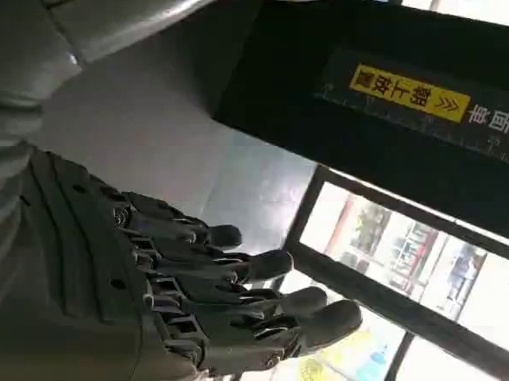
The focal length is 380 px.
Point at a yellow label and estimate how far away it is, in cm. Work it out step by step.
Location: (408, 92)
Endpoints: (354, 75), (465, 109)
Size in pixels = sqrt((465 - 354)^2 + (109 - 75)^2) = 116 px
Actual size: about 9.4 cm
Distance = focal length * actual size / size in pixels = 380 * 9.4 / 116 = 30.8 cm
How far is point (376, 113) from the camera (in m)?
0.315
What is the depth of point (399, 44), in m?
0.316
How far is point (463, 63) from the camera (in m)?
0.292
